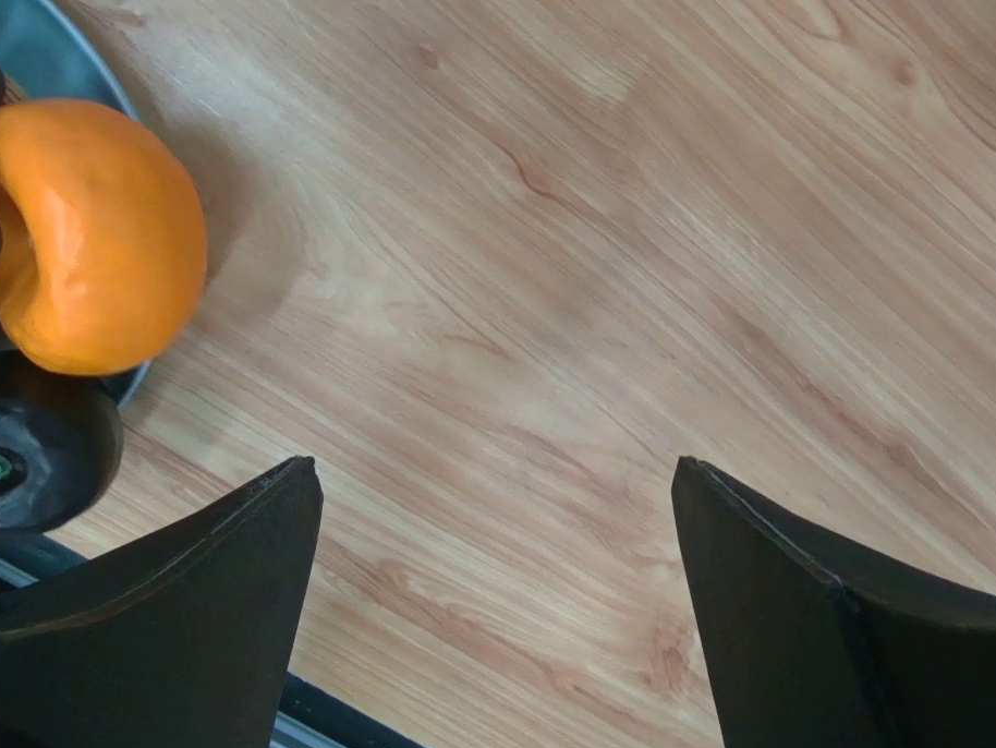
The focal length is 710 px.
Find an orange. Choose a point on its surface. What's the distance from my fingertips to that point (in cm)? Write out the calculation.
Where the fingertips would meet: at (495, 471), depth ≈ 14.9 cm
Orange: at (97, 274), depth ≈ 20.2 cm
Ahead = object depth - fingertip depth = 20.2 - 14.9 = 5.3 cm
Right of the fingertips ≈ -11.5 cm
Down from the fingertips ≈ -5.1 cm
Distance = √(ahead² + right² + down²) = √(5.3² + (-11.5)² + (-5.1)²) = 13.7 cm
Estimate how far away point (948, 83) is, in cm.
27.3
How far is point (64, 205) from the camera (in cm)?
19.4
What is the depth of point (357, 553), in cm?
32.0
